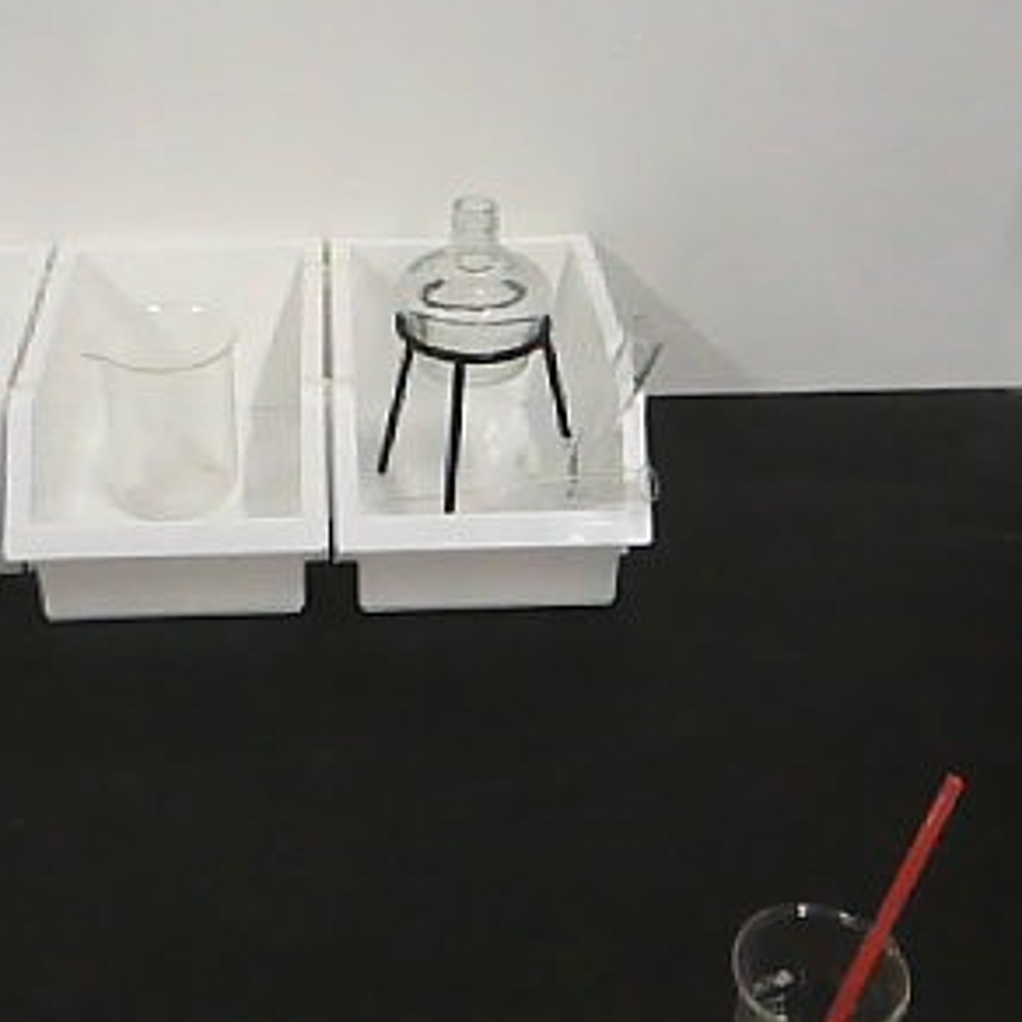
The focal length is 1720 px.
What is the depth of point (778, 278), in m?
1.036
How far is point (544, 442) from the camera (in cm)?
101.7
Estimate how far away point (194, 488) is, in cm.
94.8
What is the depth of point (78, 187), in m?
0.989
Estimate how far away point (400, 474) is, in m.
0.985
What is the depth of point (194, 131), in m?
0.982
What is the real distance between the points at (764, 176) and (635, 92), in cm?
9.4
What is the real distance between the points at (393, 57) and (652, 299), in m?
0.216
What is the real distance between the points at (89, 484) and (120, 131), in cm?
20.1
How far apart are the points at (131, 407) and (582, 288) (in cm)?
27.0
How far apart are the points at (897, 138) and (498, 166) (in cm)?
23.4
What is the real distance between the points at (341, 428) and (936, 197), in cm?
40.7
